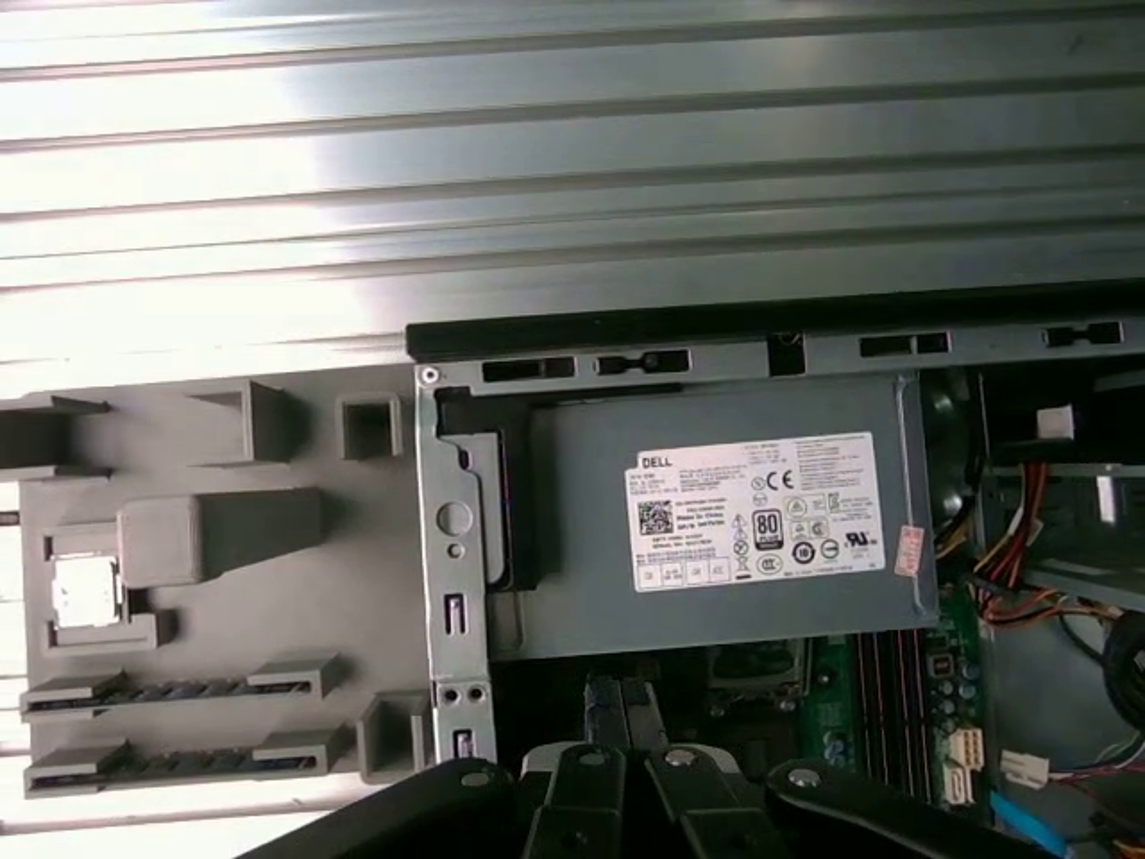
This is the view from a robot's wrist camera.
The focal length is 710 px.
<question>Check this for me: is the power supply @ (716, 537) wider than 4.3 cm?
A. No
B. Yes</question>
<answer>B.</answer>
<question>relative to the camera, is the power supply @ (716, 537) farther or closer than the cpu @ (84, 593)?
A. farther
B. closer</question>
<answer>B.</answer>
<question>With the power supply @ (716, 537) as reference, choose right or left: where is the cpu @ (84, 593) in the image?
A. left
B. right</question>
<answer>A.</answer>
